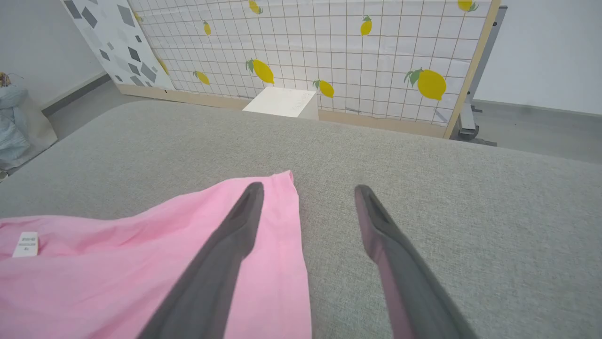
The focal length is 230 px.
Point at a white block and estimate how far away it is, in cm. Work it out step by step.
Position in the image: (279, 101)
Endpoints: (254, 98), (317, 105)
Apparent span = sqrt((317 - 254)^2 + (105 - 98)^2) = 63 px
Physical span: about 21.8 cm
Distance from the camera = focal length * physical span / apparent span = 230 * 21.8 / 63 = 79.6 cm
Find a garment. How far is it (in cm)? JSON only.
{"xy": [84, 291], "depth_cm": 16.9}
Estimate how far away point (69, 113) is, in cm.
129.2
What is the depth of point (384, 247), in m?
0.077
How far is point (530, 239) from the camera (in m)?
0.171
